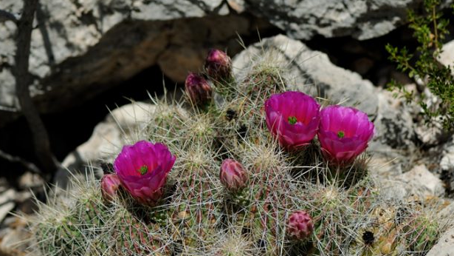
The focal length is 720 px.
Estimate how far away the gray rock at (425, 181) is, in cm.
366.6
